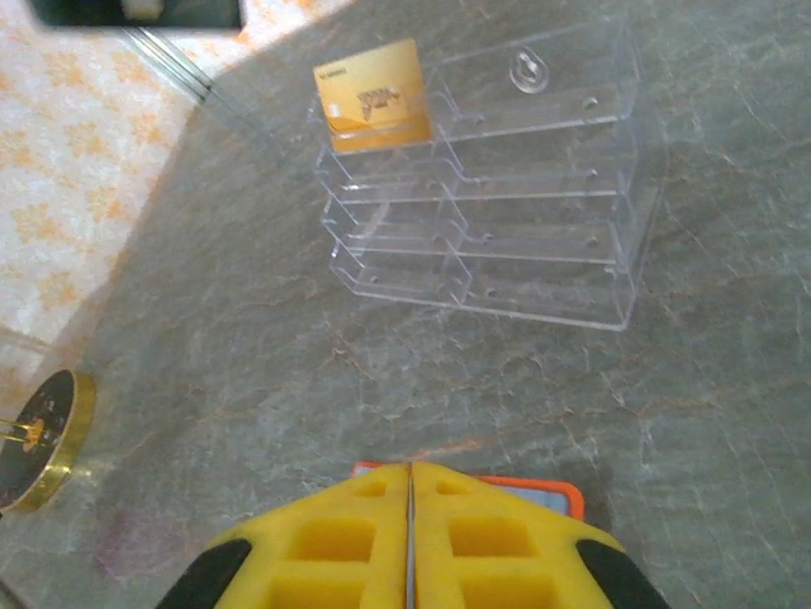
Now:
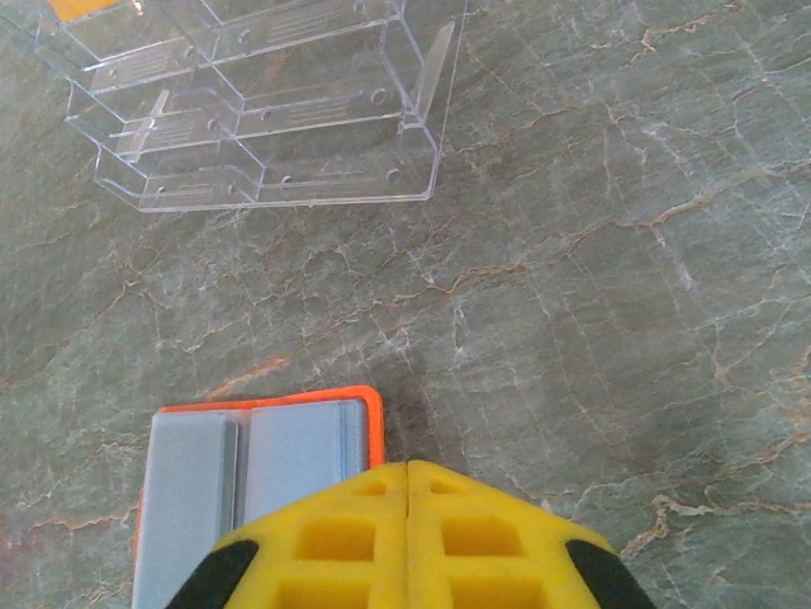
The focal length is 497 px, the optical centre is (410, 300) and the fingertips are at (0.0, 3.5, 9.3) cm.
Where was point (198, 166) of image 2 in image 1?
[412, 267]
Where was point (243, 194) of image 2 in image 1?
[452, 297]
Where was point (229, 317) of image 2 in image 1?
[429, 397]
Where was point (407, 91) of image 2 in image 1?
[620, 246]
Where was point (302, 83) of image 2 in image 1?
[523, 223]
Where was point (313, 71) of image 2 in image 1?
[535, 216]
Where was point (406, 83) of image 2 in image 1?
[620, 239]
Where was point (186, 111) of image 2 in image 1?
[416, 226]
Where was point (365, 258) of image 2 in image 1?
[559, 370]
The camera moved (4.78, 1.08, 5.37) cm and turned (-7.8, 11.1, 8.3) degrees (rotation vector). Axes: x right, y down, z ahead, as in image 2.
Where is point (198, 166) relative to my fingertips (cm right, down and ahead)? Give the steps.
In image 1: (412, 267)
Lens distortion: small
Without the rotation = (412, 267) rotated by (7.8, -11.1, -8.3) degrees = (304, 204)
Disparity in x = 304 − 198 = 106 px
Pixels from centre = 304 − 410 = -106 px
Depth = (focal length × move right − pixels from centre × move ahead) ÷ disparity = (497 × 4.78 − (-106) × 5.37) ÷ 106 = (2375.66 − (-569.22)) ÷ 106 = 2944.88 ÷ 106 = 27.8 cm
Right of the camera = (x − centre x) × depth ÷ focal length = (198 − 410) × 27.8 ÷ 497 = -11.9 cm
Down from the camera = (y − centre y) × depth ÷ focal length = (166 − 300) × 27.8 ÷ 497 = -7.5 cm
From the fingertips = (right, down, depth) − fingertips = (-11.9, -7.5, 27.8) − (0.0, 3.5, 9.3) = (-11.9, -11.0, 18.5) cm
Between the fingers? no
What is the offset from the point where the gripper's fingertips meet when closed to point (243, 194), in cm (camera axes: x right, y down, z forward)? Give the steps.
In image 1: (452, 297)
Lens distortion: small
Without the rotation = (452, 297) rotated by (7.8, -11.1, -8.3) degrees = (350, 230)
Disparity in x = 350 − 243 = 107 px
Pixels from centre = 350 − 410 = -60 px
Depth = (focal length × move right − pixels from centre × move ahead) ÷ disparity = (497 × 4.78 − (-60) × 5.37) ÷ 107 = (2375.66 − (-322.2)) ÷ 107 = 2697.86 ÷ 107 = 25.2 cm
Right of the camera = (x − centre x) × depth ÷ focal length = (243 − 410) × 25.2 ÷ 497 = -8.5 cm
Down from the camera = (y − centre y) × depth ÷ focal length = (194 − 300) × 25.2 ÷ 497 = -5.4 cm
From the fingertips = (right, down, depth) − fingertips = (-8.5, -5.4, 25.2) − (0.0, 3.5, 9.3) = (-8.5, -8.9, 15.9) cm
Between the fingers? no
